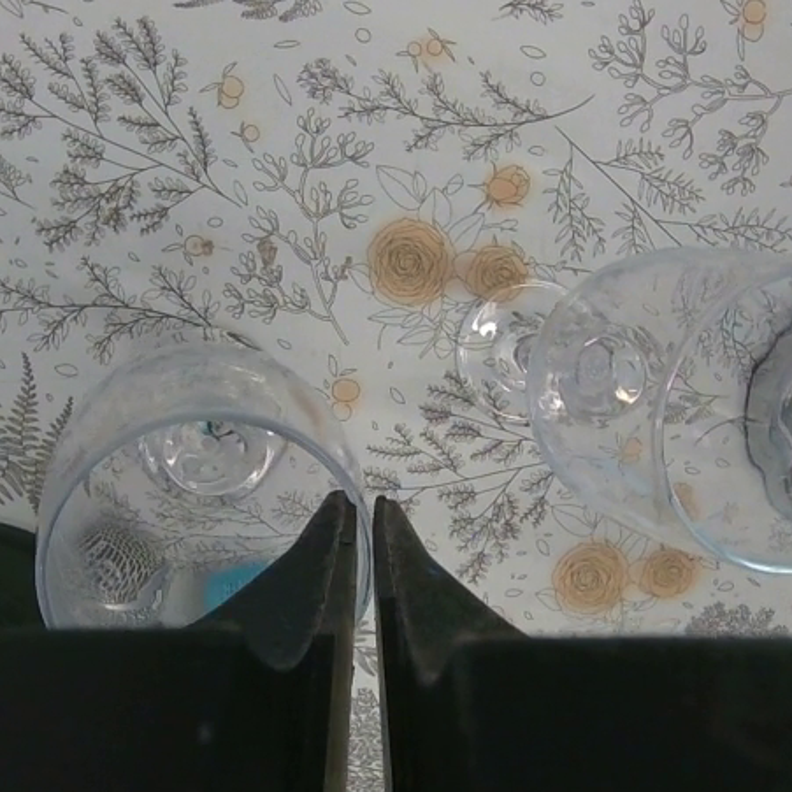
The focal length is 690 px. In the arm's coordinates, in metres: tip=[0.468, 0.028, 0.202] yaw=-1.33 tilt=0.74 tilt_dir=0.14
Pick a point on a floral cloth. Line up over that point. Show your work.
Floral cloth: pixel (92, 180)
Spot straight below the gripper: (334, 414)
Error right in the image ~ -0.106 m
Error up in the image ~ 0.104 m
Image right, in the arm's axes = (cos(yaw), sin(yaw)) = (cos(-1.33), sin(-1.33)) = (0.238, -0.971)
Image up, in the arm's axes = (-sin(yaw), cos(yaw)) = (0.971, 0.238)
Move = error right * image right + error up * image up = -0.106 * (0.238, -0.971) + 0.104 * (0.971, 0.238) = (0.076, 0.128) m
Goal = tip + move = (0.468, 0.028) + (0.076, 0.128) = (0.544, 0.156) m
Distance to move = sqrt(0.076**2 + 0.128**2) = 0.149 m
Lined up before moving (within 0.02 m)? 0.149 >= 0.02, so no
